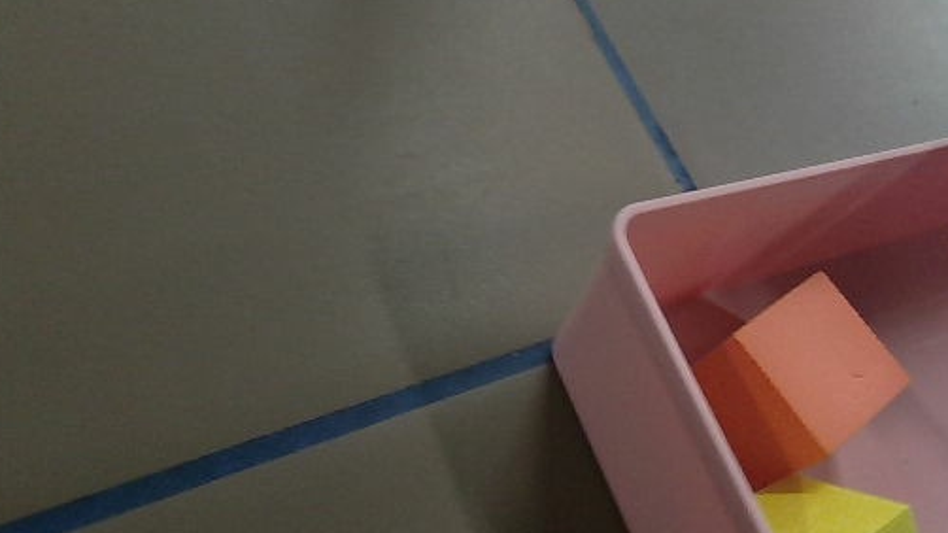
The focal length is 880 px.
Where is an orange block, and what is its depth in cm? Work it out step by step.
Location: (805, 375)
Edges: (748, 322), (839, 443)
Apparent size = sqrt((839 - 748)^2 + (443 - 322)^2) = 151 px
True size ≈ 6.0 cm
Depth = focal length * true size / apparent size = 880 * 6.0 / 151 = 35.0 cm
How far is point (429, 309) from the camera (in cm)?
37.8
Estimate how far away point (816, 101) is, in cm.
53.0
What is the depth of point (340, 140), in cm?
39.9
